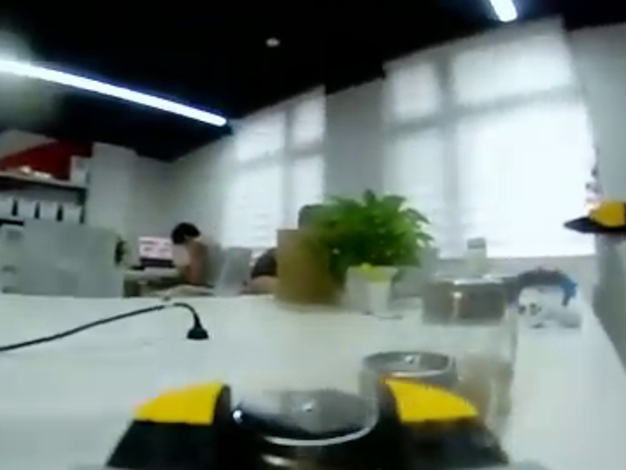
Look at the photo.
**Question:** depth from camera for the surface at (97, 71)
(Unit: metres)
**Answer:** 2.975

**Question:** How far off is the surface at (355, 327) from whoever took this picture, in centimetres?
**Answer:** 75.0

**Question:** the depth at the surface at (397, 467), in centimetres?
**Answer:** 7.5

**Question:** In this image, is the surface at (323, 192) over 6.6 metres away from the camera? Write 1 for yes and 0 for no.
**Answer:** 0

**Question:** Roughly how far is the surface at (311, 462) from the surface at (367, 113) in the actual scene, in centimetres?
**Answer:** 338.2

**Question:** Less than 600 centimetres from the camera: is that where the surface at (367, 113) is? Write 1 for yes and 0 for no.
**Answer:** 1

